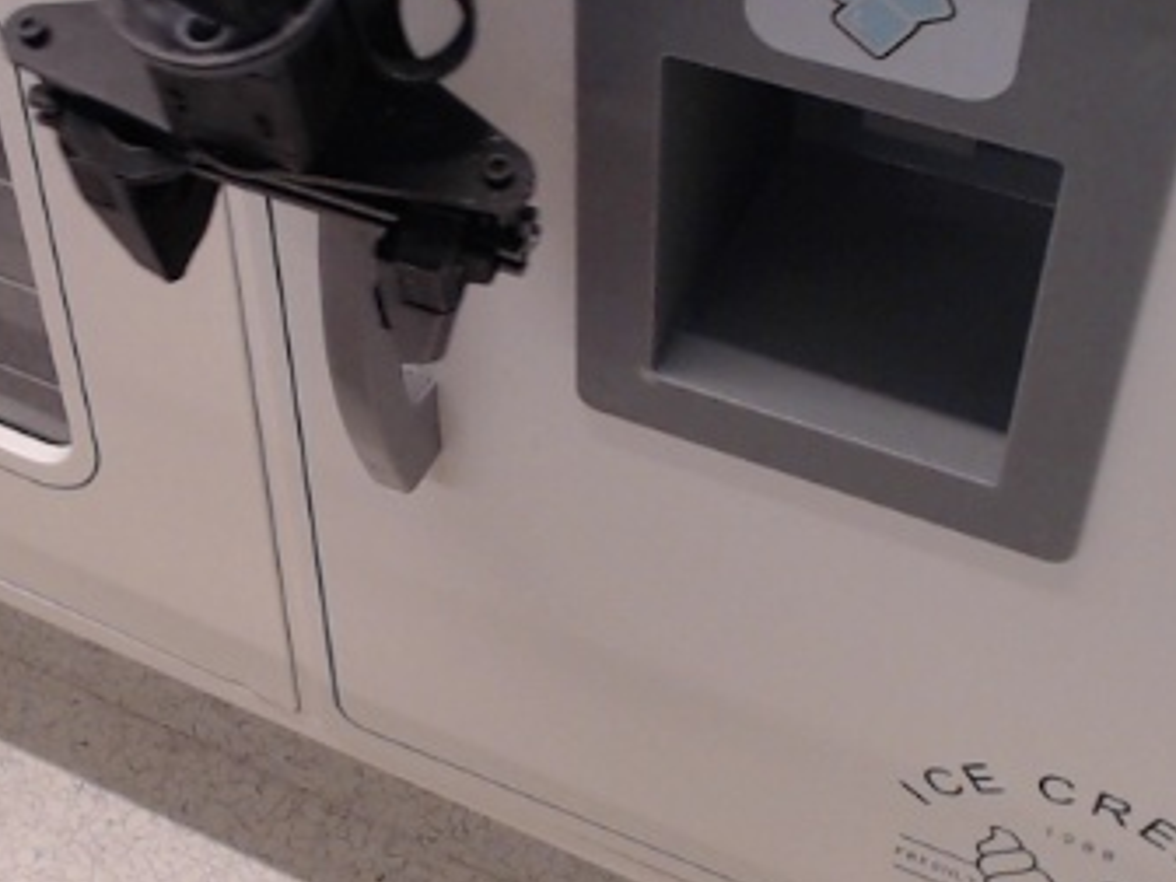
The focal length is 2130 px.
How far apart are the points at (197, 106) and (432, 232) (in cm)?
4.8
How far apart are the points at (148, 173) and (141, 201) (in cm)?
0.6
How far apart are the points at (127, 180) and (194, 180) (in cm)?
3.4
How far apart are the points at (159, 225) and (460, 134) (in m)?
0.079
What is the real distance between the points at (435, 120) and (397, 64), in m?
0.014
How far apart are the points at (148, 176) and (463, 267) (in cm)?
6.7
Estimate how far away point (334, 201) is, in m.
0.393
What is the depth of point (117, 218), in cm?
41.8
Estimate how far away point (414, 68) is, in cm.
38.0
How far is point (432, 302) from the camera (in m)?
0.393
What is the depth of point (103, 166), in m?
0.398
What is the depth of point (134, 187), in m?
0.407
